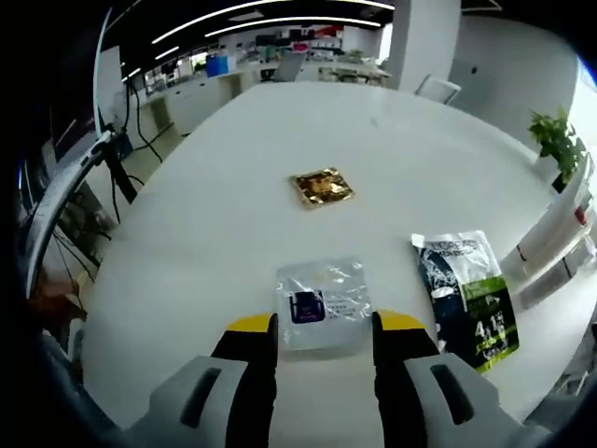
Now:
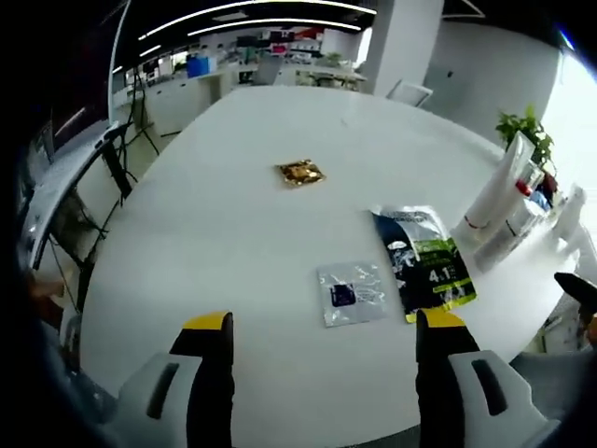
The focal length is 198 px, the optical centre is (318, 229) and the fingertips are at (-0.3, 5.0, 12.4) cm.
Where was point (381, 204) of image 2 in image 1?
[424, 234]
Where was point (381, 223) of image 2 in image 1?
[424, 260]
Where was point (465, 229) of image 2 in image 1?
[515, 260]
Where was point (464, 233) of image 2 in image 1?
[513, 266]
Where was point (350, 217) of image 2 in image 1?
[385, 252]
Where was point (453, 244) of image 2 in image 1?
[503, 282]
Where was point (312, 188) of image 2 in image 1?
[338, 207]
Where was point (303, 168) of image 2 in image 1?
[326, 180]
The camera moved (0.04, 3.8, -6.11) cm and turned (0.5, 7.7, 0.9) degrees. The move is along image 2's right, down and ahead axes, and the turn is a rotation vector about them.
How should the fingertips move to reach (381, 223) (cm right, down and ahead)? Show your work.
Same point in image 1: (424, 260)
Lens distortion: too large to triangulate
Depth by eye ≈ 24.5 cm
Right of the camera ≈ 8.0 cm
Down from the camera ≈ -0.7 cm
Offset = (right, down, depth) - fingertips = (8.0, -0.7, 24.5) - (-0.3, 5.0, 12.4) = (8.3, -5.7, 12.1) cm
Between the fingers? no
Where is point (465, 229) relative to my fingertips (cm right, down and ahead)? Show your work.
Same point in image 1: (515, 260)
Lens distortion: too large to triangulate
Depth by eye ≈ 23.7 cm
Right of the camera ≈ 21.9 cm
Down from the camera ≈ 0.0 cm
Offset = (right, down, depth) - fingertips = (21.9, 0.0, 23.7) - (-0.3, 5.0, 12.4) = (22.2, -5.0, 11.3) cm
Between the fingers? no
